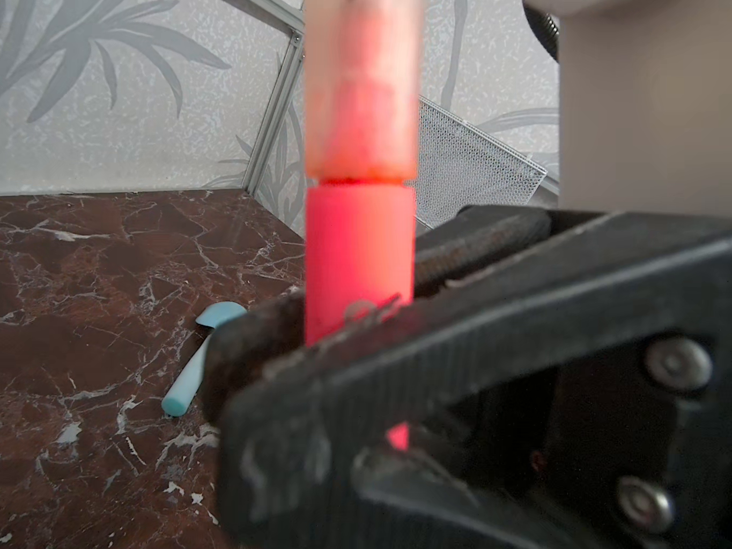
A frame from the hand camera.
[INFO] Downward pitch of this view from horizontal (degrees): 25
